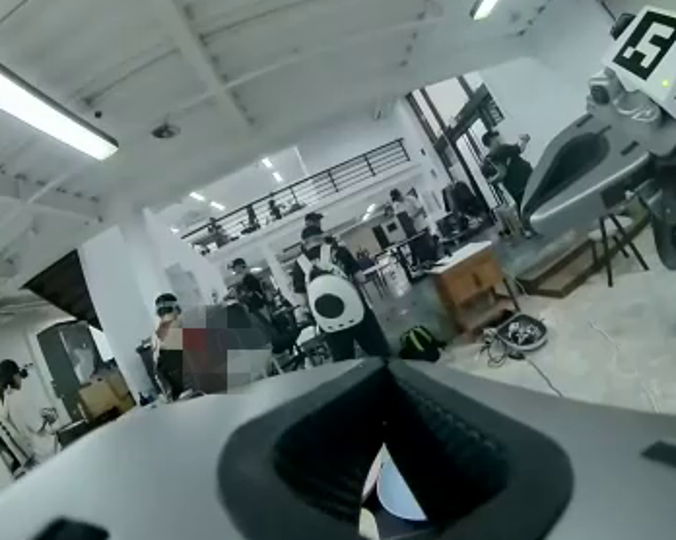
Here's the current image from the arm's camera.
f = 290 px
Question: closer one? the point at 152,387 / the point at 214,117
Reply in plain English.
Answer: Between the point at 152,387 and the point at 214,117, the one closer to the camera is the point at 214,117.

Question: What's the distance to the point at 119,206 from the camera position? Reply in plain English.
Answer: The estimated depth of the point at 119,206 from the camera is 9.0 feet.

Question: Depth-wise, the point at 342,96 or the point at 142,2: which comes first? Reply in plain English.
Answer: Comparing how far the point at 342,96 and the point at 142,2 are from the camera, the nearer is the point at 142,2.

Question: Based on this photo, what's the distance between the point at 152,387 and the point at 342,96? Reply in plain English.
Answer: The point at 152,387 and the point at 342,96 are 12.4 feet apart.

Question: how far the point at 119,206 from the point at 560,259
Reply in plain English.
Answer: The Euclidean distance from the point at 119,206 to the point at 560,259 measures 15.1 feet.

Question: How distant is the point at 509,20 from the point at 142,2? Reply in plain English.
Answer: A string stretched from the point at 142,2 to the point at 509,20 would measure 11.5 feet.

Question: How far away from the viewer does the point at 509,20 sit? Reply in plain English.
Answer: Looking through the camera, the point at 509,20 is about 7.1 feet away.

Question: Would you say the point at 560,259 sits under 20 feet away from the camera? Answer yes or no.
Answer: Yes

